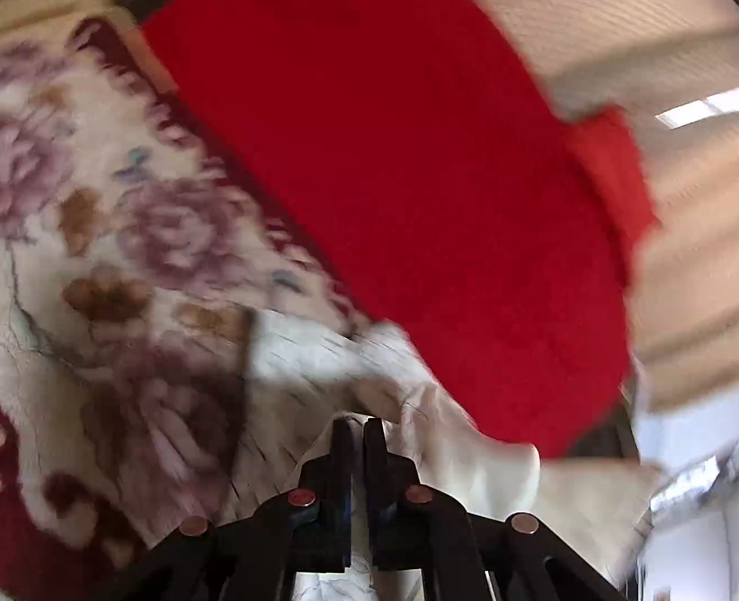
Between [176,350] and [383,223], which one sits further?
[383,223]

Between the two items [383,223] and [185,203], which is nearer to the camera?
[185,203]

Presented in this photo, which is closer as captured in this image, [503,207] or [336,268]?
[336,268]

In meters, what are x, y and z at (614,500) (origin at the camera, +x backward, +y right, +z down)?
(-0.802, 0.864, 0.649)

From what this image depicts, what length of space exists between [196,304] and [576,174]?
0.714 m

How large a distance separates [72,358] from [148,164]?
0.206 metres

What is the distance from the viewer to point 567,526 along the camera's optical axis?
2.484 feet

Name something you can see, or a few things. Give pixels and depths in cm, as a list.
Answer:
- plain red cloth [379, 152]: 47.7 cm

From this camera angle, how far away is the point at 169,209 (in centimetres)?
26.8

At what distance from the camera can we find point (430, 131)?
0.493 meters

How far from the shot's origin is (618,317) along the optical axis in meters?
0.719

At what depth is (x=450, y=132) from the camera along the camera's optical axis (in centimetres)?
50.1

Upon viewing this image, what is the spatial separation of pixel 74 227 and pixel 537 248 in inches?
27.21

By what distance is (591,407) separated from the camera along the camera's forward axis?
80.7 centimetres

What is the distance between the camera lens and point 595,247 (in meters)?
0.635

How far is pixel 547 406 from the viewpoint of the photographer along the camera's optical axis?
71.7 cm

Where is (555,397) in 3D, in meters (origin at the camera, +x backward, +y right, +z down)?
(-0.719, 0.455, 0.221)

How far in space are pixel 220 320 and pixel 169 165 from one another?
0.578ft
